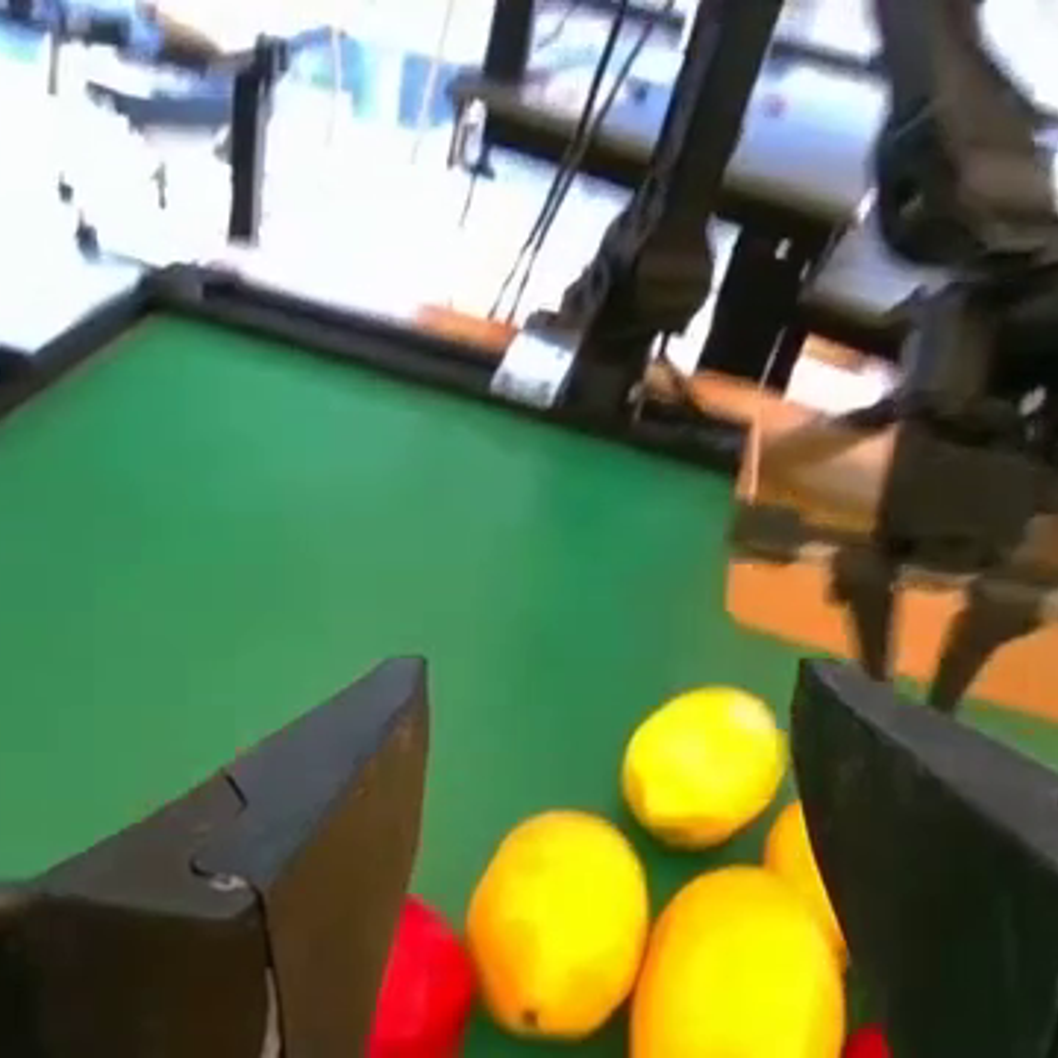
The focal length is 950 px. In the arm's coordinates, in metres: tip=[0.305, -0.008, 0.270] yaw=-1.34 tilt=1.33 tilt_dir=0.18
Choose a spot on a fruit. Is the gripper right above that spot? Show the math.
Fruit: pixel (559, 900)
Going straight down, the gripper lands: below the image
Error right in the image ≈ 0.045 m
Error up in the image ≈ 0.124 m
Image right, in the arm's axes = (cos(yaw), sin(yaw)) = (cos(-1.34), sin(-1.34)) = (0.229, -0.973)
Image up, in the arm's axes = (-sin(yaw), cos(yaw)) = (0.973, 0.229)
Move = error right × image right + error up × image up = 0.045 × (0.229, -0.973) + 0.124 × (0.973, 0.229) = (0.131, -0.015) m
Target = tip + move = (0.305, -0.008) + (0.131, -0.015) = (0.436, -0.023) m
Length of the move = √(0.131² + (-0.015)²) = 0.132 m
Lined up (within 0.02 m)? 0.132 ≥ 0.02, so no
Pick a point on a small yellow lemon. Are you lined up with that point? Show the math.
Small yellow lemon: pixel (742, 988)
Going straight down, the gripper lands: below the image
Error right in the image ≈ 0.106 m
Error up in the image ≈ 0.098 m
Image right, in the arm's axes = (cos(yaw), sin(yaw)) = (cos(-1.34), sin(-1.34)) = (0.229, -0.973)
Image up, in the arm's axes = (-sin(yaw), cos(yaw)) = (0.973, 0.229)
Move = error right × image right + error up × image up = 0.106 × (0.229, -0.973) + 0.098 × (0.973, 0.229) = (0.120, -0.081) m
Target = tip + move = (0.305, -0.008) + (0.120, -0.081) = (0.425, -0.089) m
Length of the move = √(0.120² + (-0.081)²) = 0.145 m
Lined up (within 0.02 m)? 0.145 ≥ 0.02, so no
